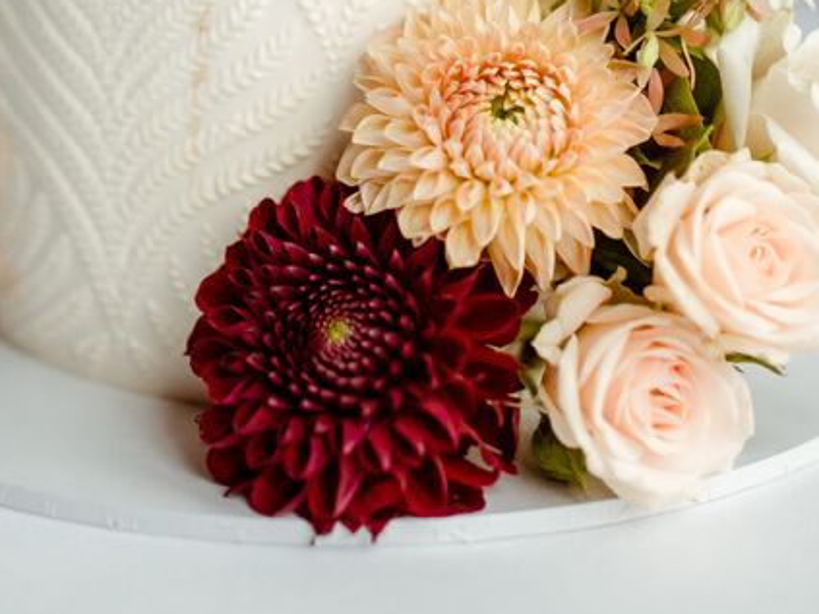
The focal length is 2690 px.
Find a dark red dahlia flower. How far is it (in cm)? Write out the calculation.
Position in the image: (351, 368)
Endpoints: (231, 248), (483, 500)
Span in pixels = sqrt((483 - 231)^2 + (500 - 248)^2) = 356 px
Real span: about 7.2 cm
Distance = focal length * real span / span in pixels = 2690 * 7.2 / 356 = 54.4 cm
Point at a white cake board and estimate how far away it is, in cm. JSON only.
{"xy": [140, 448], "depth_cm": 58.0}
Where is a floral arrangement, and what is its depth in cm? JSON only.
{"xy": [577, 163], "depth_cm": 54.8}
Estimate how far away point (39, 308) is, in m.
0.63
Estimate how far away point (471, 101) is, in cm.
54.8
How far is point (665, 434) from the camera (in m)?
0.54
